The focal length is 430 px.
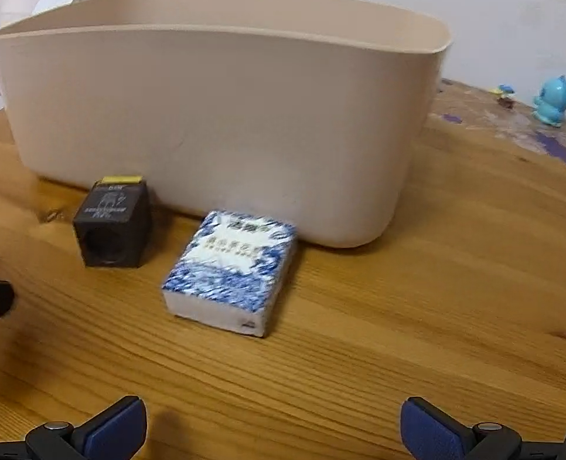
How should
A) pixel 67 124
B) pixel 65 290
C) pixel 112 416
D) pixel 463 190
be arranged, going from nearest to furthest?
pixel 112 416 → pixel 65 290 → pixel 67 124 → pixel 463 190

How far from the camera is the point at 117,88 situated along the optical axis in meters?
0.21

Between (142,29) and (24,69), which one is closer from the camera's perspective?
(142,29)

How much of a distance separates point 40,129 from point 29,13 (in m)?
0.60

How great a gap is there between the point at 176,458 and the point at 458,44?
61.6cm

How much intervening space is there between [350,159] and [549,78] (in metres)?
0.52

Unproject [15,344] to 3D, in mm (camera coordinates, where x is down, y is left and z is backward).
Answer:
(51, 131, -180)

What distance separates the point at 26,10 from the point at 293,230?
0.75 meters

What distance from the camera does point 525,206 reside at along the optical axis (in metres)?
0.32

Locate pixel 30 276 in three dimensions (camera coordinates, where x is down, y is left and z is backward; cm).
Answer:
(2.1, 14.3, -21.8)

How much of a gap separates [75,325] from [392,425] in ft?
0.50

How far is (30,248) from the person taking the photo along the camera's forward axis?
23.8 cm

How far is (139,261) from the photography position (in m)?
0.23

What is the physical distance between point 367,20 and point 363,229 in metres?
0.20

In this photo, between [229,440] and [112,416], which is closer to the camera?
[112,416]

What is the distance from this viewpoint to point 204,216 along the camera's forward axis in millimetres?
252

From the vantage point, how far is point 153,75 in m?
0.20

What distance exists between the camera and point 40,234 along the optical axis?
0.25 metres

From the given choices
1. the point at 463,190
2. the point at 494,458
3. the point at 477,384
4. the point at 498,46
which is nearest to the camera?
the point at 494,458

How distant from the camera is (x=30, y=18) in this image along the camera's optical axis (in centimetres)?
27.5

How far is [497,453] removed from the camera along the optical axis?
7.3 centimetres

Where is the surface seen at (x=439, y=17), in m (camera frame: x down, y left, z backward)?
(-0.309, -0.216, -0.544)
